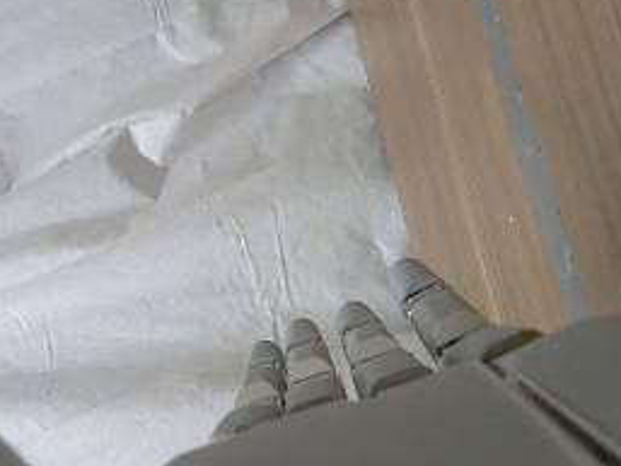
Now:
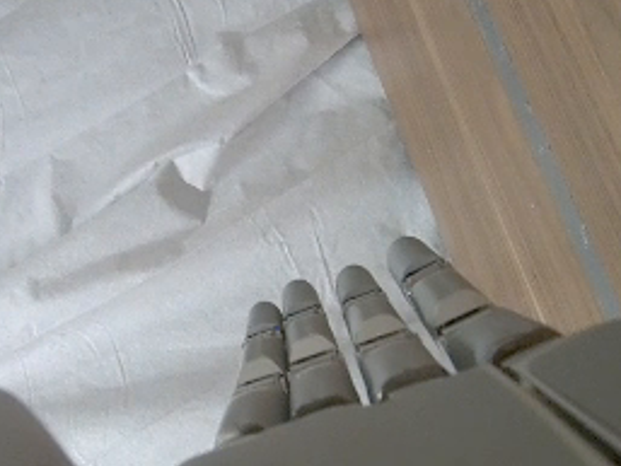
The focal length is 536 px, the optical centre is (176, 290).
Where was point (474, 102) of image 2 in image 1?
[458, 90]
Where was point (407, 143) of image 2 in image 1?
[385, 140]
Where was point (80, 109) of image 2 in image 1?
[34, 59]
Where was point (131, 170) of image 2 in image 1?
[82, 133]
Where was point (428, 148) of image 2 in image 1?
[406, 146]
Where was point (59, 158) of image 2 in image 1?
[6, 110]
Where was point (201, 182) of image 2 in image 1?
[158, 156]
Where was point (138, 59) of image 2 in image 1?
[103, 10]
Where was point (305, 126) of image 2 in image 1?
[278, 108]
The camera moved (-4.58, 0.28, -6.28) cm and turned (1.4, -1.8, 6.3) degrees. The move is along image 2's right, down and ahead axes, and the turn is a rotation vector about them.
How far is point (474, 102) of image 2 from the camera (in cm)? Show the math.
Match in image 1: (458, 90)
Lens distortion: small, but non-square pixels can throw off triangulation
Estimated depth ≈ 37.2 cm
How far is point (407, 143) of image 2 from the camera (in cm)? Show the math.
Match in image 1: (385, 140)
Lens distortion: small, but non-square pixels can throw off triangulation
Estimated depth ≈ 56.8 cm
